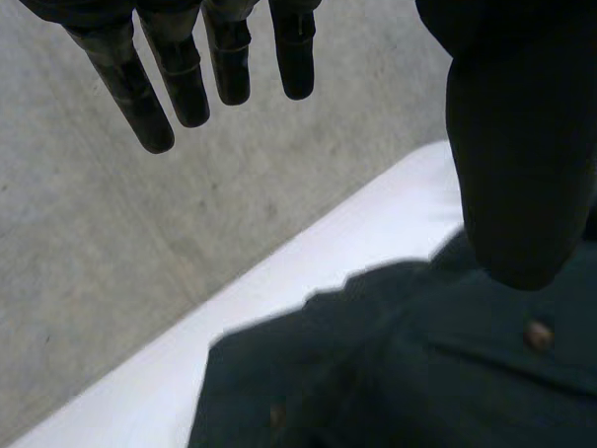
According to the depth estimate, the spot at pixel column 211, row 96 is 70.9 cm from the camera.
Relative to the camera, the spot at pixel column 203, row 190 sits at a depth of 70.2 cm.
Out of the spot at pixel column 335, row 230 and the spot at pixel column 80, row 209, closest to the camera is the spot at pixel column 80, row 209.
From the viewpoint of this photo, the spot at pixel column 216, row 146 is 71.6 cm away.
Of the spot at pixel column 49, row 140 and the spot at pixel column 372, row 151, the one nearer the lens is the spot at pixel column 49, row 140.
